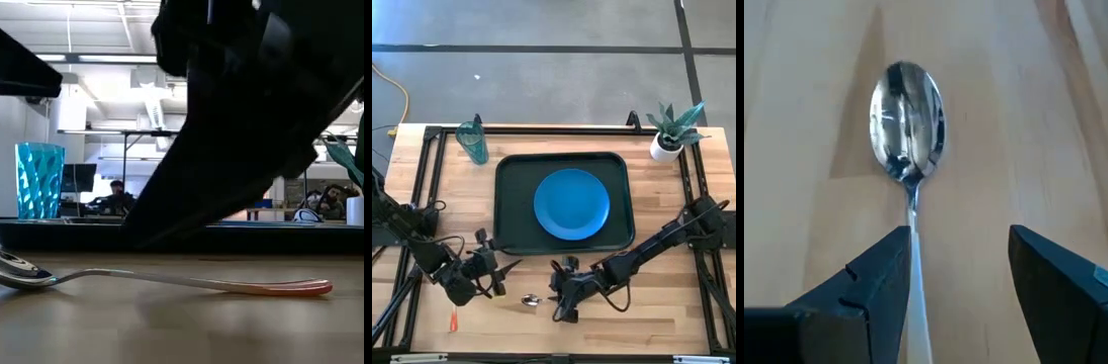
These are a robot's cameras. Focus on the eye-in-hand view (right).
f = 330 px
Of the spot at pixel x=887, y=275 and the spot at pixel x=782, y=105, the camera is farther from the spot at pixel x=782, y=105.
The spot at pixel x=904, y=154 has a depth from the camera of 13.5 cm.
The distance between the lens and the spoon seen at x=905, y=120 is 13.5 cm.
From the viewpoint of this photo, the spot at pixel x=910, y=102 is 13.6 cm away.
